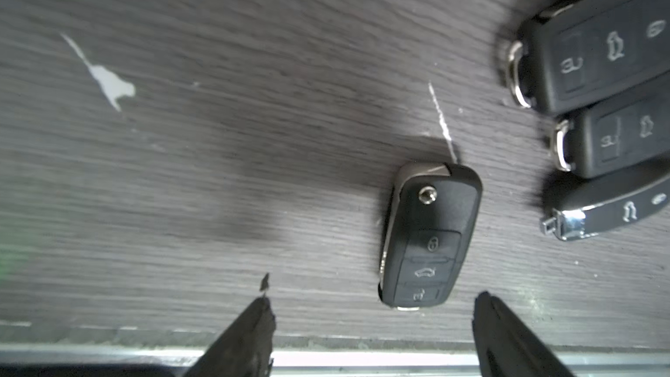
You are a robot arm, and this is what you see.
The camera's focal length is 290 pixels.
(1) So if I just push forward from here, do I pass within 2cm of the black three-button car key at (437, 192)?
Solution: No
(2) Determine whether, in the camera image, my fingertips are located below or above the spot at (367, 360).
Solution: In the camera image, the fingertips are above the spot at (367, 360).
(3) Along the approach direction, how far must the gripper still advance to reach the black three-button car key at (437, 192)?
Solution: Counting only the direction the gripper points, the black three-button car key at (437, 192) is ahead of the jaw tips by 0.02m.
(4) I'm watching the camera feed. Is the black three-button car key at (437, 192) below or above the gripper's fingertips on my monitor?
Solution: In the photo, the black three-button car key at (437, 192) is above the gripper's fingertips.
